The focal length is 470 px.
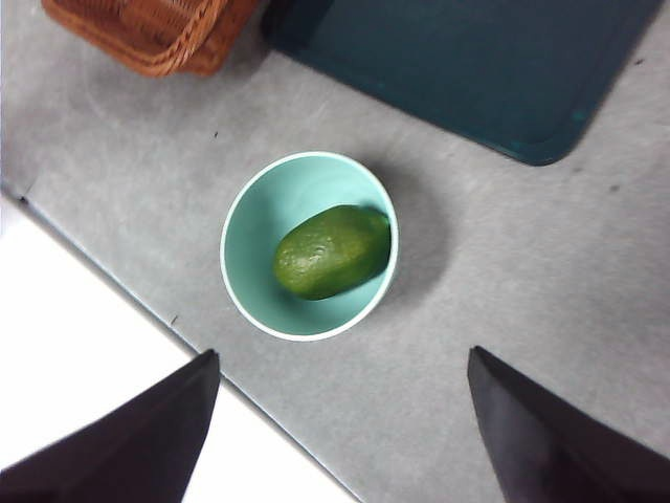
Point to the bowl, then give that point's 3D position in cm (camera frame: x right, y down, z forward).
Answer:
(250, 220), at (-6.4, -2.0, 32.6)

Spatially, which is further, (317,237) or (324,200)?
(324,200)

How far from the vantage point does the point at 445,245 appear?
319mm

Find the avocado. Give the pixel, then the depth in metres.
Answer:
(332, 253), 0.292 metres

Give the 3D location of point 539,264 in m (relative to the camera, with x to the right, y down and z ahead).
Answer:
(0.123, 0.009, 0.297)

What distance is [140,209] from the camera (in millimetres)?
413

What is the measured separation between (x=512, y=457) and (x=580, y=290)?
21.9cm

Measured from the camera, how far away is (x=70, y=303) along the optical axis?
1.383ft

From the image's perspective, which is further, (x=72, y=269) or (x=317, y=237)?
(x=72, y=269)

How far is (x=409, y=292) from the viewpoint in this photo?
322 mm

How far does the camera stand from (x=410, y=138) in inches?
13.41

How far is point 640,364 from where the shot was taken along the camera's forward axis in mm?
270

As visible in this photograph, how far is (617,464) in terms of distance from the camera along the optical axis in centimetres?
7.1

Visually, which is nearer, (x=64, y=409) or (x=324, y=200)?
(x=324, y=200)

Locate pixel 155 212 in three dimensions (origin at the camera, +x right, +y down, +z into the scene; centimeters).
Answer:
(-16.1, -3.3, 40.7)

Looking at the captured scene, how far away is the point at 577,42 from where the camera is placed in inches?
12.17

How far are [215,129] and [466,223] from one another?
0.739ft

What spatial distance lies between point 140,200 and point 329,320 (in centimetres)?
21.9

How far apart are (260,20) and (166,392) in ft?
1.258
